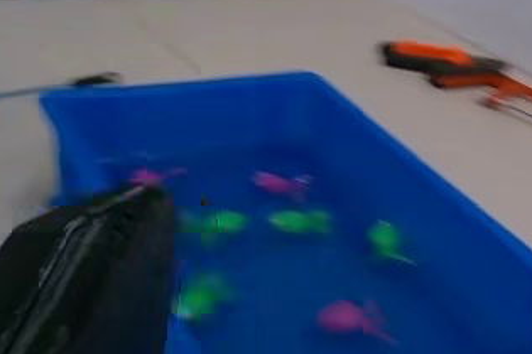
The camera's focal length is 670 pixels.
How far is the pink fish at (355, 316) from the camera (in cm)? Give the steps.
True size ≈ 3.7 cm
Edge pixels: (319, 310), (384, 322)
Size in the image = √((384 − 319)² + (322 − 310)²) = 66 px
Depth = focal length × true size ÷ size in the image = 670 × 3.7 ÷ 66 = 37.6 cm
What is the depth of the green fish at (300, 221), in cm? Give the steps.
True size ≈ 4.0 cm
Edge pixels: (269, 221), (330, 221)
Size in the image = 330 − 269 = 61 px
Depth = focal length × true size ÷ size in the image = 670 × 4.0 ÷ 61 = 43.9 cm
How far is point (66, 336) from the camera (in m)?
0.061
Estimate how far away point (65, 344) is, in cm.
6.0
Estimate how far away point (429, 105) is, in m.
0.701
